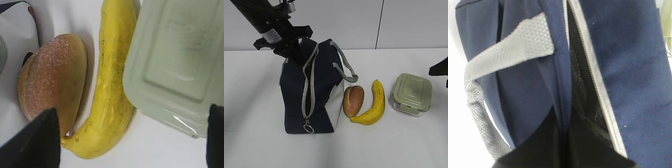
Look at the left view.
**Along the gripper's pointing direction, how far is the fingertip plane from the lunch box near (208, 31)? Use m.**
~0.104 m

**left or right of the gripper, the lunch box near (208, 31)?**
right

